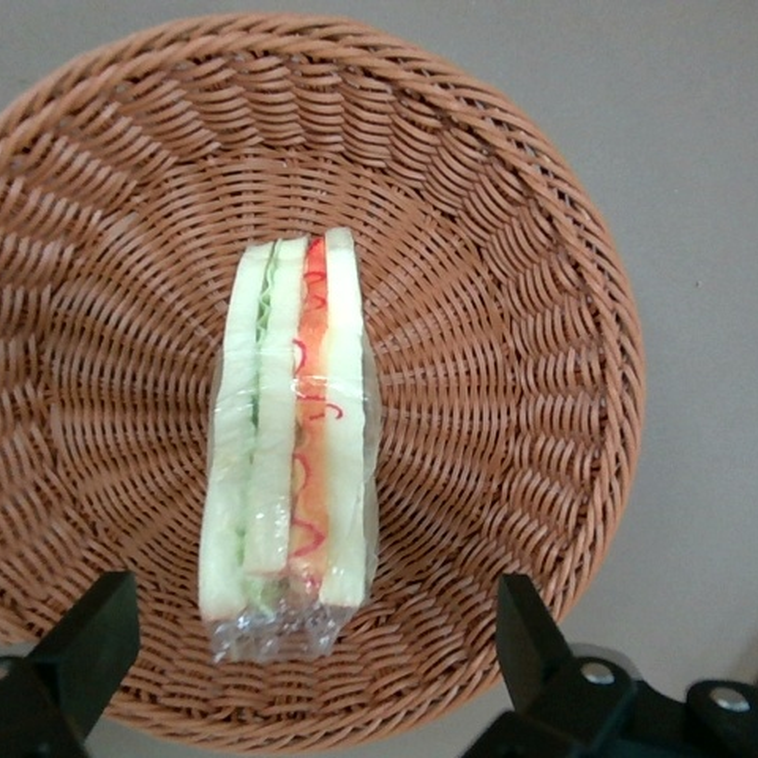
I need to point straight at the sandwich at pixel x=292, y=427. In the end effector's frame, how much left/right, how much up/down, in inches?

Left 0.4in, up 1.4in.

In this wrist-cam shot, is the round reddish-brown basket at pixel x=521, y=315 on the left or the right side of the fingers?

Right.

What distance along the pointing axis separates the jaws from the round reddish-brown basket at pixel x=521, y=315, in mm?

120mm.

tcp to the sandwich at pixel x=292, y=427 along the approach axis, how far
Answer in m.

0.034m.

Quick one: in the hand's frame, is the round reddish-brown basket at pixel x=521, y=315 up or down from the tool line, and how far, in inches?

Up 2.6in.

